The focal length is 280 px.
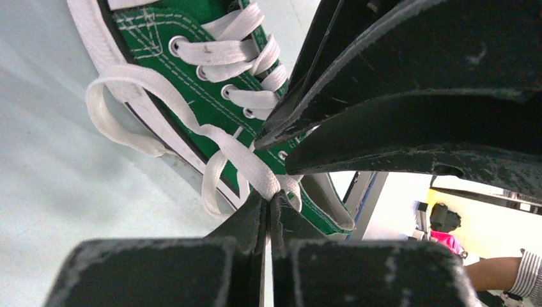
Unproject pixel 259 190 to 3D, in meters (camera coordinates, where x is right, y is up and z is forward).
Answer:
(-0.006, -0.015, 0.115)

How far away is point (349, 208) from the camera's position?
42.1 centimetres

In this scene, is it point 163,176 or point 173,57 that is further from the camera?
point 163,176

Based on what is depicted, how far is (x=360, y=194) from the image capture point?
44.3 cm

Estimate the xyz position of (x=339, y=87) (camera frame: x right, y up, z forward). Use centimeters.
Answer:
(1.9, 1.9, 7.9)

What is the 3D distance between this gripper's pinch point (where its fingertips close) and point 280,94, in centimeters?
5.1

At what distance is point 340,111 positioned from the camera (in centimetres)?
8.9

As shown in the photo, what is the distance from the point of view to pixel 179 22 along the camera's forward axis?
0.402 feet

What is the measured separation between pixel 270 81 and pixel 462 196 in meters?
4.714

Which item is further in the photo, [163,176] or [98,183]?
[163,176]

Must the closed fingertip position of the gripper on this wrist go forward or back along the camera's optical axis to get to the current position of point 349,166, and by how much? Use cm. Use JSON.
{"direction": "back", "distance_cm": 3.8}

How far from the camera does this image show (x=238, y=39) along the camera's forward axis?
0.138 m

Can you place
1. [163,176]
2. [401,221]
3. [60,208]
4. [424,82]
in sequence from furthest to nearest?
[401,221] → [163,176] → [60,208] → [424,82]

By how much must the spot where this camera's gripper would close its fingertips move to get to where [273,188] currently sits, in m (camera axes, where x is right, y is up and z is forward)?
(0.003, 0.003, -0.033)

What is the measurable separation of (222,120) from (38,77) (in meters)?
0.084

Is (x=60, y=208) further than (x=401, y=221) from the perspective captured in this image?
No

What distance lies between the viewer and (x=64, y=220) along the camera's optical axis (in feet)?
0.449

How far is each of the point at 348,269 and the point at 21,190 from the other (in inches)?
5.96

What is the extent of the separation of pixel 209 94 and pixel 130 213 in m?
0.086

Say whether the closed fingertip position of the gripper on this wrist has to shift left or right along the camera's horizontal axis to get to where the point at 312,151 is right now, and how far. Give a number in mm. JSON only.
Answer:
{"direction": "right", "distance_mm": 19}

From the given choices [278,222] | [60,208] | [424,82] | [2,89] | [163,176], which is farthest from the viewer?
[163,176]

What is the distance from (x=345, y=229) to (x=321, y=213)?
2.7 centimetres

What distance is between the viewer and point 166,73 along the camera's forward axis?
5.19 inches

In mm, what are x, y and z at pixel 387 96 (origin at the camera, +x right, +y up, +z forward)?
(30, 15, 73)

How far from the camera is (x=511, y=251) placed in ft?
12.230

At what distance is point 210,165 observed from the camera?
0.490 feet
